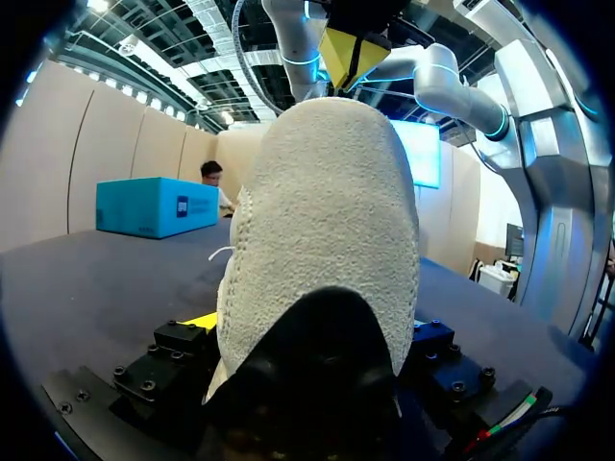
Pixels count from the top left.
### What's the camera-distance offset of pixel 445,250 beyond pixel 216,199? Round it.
Just about 5 ft.

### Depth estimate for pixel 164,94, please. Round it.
11 ft.

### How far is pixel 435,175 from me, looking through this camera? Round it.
5 ft from the camera.

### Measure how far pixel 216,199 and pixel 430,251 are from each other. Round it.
About 8 ft, straight-line.

